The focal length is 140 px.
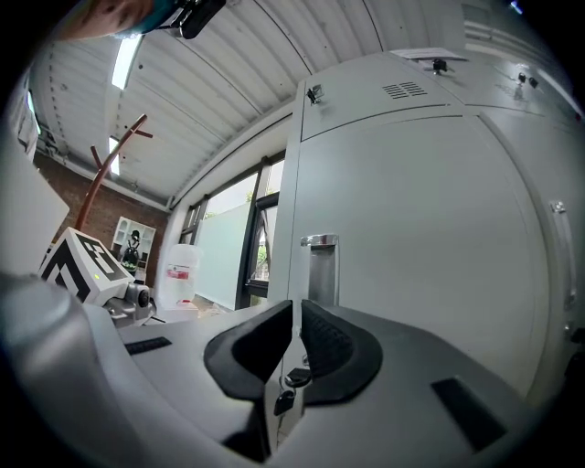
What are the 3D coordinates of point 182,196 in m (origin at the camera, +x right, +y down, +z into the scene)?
(-2.728, -0.864, 2.772)

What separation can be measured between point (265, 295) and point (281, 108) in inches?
70.25

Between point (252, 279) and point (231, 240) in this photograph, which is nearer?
point (252, 279)

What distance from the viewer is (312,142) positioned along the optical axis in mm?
202

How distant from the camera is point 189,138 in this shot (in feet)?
5.070

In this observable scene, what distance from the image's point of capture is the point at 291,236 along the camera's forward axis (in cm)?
16.6

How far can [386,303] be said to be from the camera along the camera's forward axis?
0.304 feet

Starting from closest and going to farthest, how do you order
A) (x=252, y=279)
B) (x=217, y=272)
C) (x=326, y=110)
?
1. (x=326, y=110)
2. (x=252, y=279)
3. (x=217, y=272)

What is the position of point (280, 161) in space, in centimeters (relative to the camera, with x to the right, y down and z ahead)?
(-17.8, -89.9, 162.7)

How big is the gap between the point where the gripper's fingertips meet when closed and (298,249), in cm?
5.9

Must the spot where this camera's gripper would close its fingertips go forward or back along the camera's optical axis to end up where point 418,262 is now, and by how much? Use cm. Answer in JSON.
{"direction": "back", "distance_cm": 1.8}

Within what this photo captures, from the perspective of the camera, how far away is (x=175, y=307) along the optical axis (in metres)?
0.755

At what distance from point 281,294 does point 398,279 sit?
11.7 cm

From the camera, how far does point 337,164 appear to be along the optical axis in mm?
162

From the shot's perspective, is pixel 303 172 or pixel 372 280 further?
pixel 303 172

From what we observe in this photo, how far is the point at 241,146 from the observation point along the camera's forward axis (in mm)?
1555

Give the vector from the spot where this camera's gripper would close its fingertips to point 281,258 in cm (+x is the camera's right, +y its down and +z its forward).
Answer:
(-0.8, -2.2, 5.6)

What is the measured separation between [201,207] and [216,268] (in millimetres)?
1586

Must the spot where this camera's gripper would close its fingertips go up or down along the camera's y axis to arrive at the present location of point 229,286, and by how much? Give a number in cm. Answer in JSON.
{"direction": "down", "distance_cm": 53.9}

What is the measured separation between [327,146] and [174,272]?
4.041 feet

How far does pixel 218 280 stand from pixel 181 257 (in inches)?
29.97

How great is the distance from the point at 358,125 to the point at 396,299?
0.224 meters

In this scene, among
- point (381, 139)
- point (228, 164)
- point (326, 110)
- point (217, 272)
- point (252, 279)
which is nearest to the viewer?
point (381, 139)

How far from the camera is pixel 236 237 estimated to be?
5.121 ft

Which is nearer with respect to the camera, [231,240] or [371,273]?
[371,273]

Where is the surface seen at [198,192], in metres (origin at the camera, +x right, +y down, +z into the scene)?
(-1.979, -0.830, 2.473)

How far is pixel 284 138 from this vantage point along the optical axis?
1381 mm
